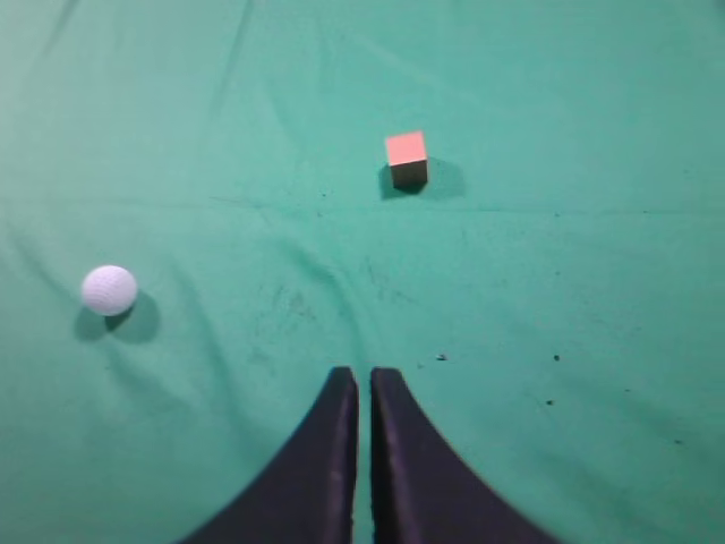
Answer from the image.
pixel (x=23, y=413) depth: 40.6cm
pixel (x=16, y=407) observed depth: 41.0cm
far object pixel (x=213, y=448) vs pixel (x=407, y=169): pixel (x=407, y=169)
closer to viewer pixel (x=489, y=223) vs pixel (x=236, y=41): pixel (x=489, y=223)
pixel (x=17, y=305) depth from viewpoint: 45.9cm
